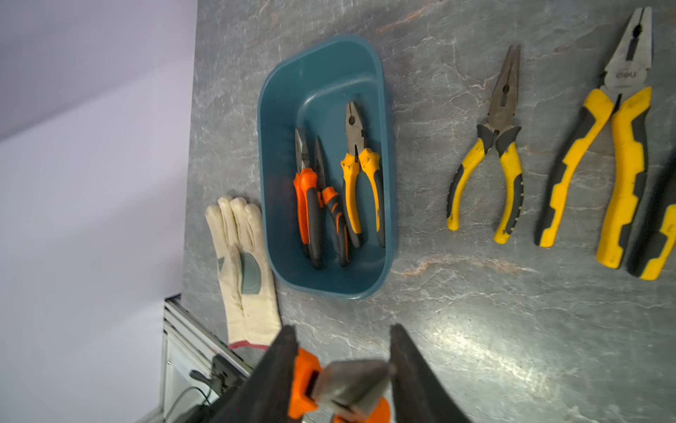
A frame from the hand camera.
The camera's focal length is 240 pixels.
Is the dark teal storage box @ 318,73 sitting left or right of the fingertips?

left

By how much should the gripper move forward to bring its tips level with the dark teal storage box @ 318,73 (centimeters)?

25.8

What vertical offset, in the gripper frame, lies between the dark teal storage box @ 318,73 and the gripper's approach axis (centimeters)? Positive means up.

9.3

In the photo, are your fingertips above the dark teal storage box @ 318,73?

no

